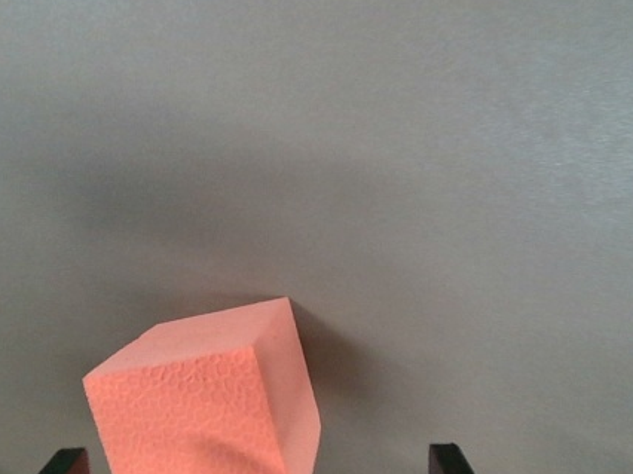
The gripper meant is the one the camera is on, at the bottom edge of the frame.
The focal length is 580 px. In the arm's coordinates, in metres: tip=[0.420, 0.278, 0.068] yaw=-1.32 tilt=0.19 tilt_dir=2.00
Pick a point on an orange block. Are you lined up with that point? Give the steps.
Orange block: at (204, 439)
Going straight down, the gripper lands at: (266, 443)
Offset right in the image: about -0.020 m
Offset up in the image: about 0.000 m
Image right, in the arm's axes = (cos(yaw), sin(yaw)) = (cos(-1.32), sin(-1.32)) = (0.248, -0.969)
Image up, in the arm's axes = (-sin(yaw), cos(yaw)) = (0.969, 0.248)
Move = offset right * image right + offset up * image up = -0.020 * (0.248, -0.969) + 0.000 * (0.969, 0.248) = (-0.005, 0.019) m
New position = tip + move = (0.420, 0.278) + (-0.005, 0.019) = (0.415, 0.297) m
Distance to move = sqrt((-0.005)^2 + 0.019^2) = 0.01965 m
Lined up (within 0.02 m)? 0.01965 < 0.02, so yes
